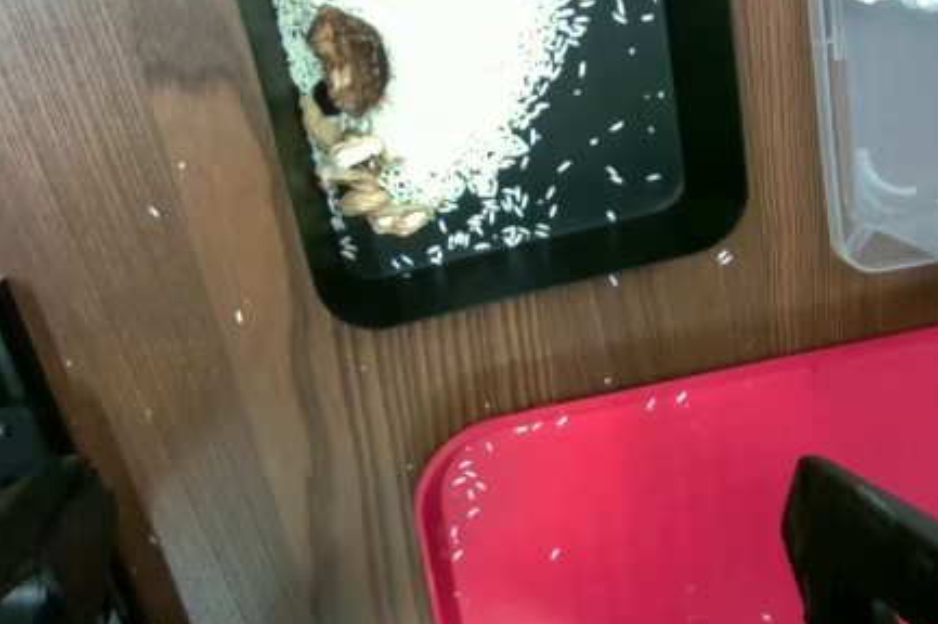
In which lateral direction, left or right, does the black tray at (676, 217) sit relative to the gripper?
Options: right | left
right
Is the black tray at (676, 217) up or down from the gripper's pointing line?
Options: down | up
down
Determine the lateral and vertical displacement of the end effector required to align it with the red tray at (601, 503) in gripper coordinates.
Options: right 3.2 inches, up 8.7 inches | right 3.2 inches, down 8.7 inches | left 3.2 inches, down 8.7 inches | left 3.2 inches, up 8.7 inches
right 3.2 inches, down 8.7 inches
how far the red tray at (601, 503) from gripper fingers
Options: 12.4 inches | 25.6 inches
12.4 inches
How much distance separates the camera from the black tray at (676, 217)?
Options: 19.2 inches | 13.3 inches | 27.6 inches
13.3 inches
